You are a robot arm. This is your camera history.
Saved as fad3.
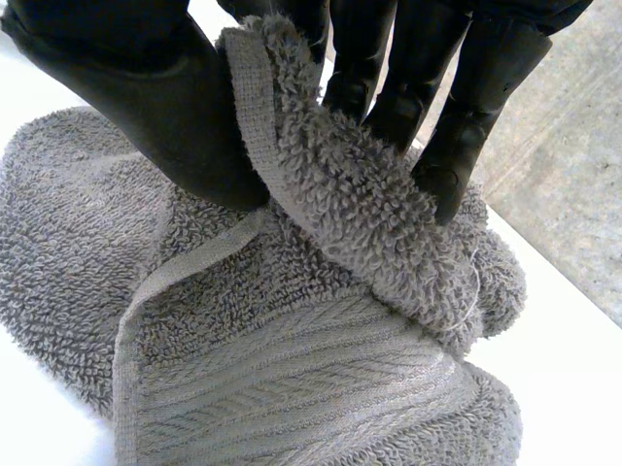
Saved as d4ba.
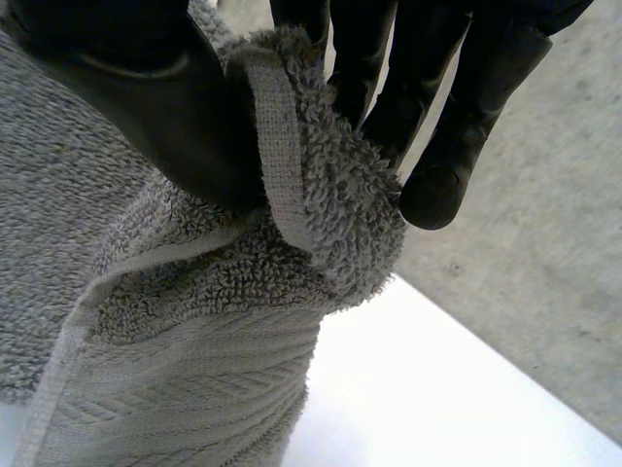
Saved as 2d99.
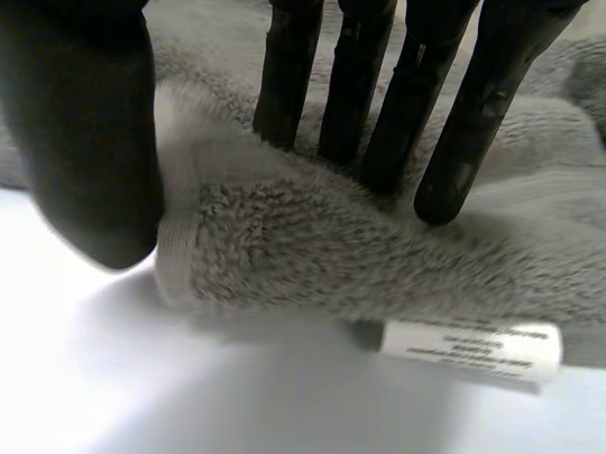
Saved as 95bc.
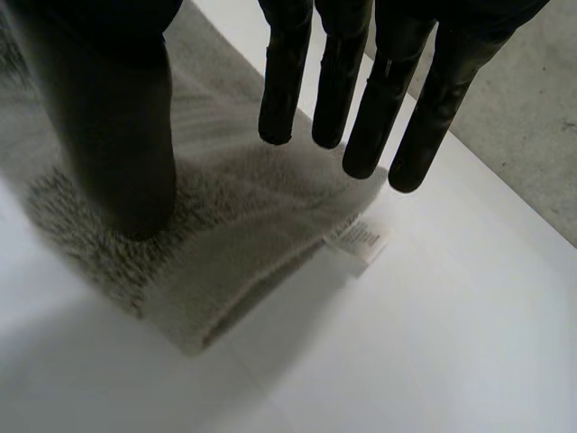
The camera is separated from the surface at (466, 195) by 17.5 in.
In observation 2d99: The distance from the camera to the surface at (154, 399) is 9.0 in.
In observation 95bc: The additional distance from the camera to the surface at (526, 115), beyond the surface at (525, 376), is 7.5 in.
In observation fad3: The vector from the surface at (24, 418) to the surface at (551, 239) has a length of 26.3 in.
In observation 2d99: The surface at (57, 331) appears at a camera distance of 9.7 in.
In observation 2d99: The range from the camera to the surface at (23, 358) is 9.2 in.
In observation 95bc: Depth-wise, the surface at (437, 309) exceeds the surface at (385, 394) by 2.5 in.
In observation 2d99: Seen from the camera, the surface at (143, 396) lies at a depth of 9.0 in.
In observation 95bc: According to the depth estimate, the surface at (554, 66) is 18.4 in from the camera.
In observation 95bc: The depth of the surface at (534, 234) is 18.4 in.
